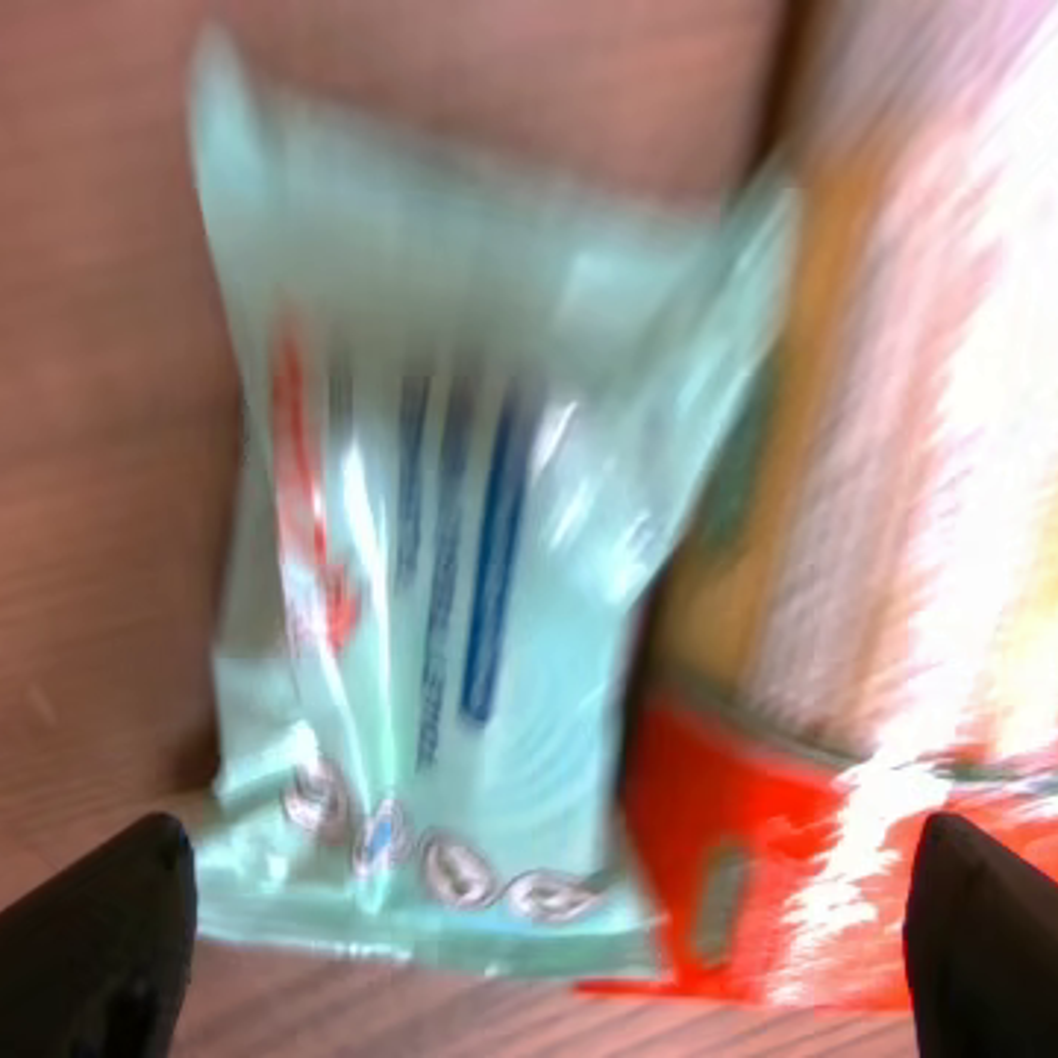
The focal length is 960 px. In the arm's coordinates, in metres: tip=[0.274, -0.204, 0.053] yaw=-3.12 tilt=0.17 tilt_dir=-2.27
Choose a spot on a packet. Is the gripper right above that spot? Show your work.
Packet: pixel (504, 333)
Going straight down, the gripper lands at: (501, 708)
Gap right in the image ≈ 0.001 m
Gap up in the image ≈ 0.048 m
Image right, in the arm's axes = (cos(yaw), sin(yaw)) = (cos(-3.12), sin(-3.12)) = (-1.000, -0.022)
Image up, in the arm's axes = (-sin(yaw), cos(yaw)) = (0.022, -1.000)
Move = gap right × image right + gap up × image up = 0.001 × (-1.000, -0.022) + 0.048 × (0.022, -1.000) = (0.000, -0.048) m
New position = tip + move = (0.274, -0.204) + (0.000, -0.048) = (0.274, -0.252) m
Distance to move = √(0.000² + (-0.048)²) = 0.048 m
Lined up (within 0.02 m)? 0.048 ≥ 0.02, so no
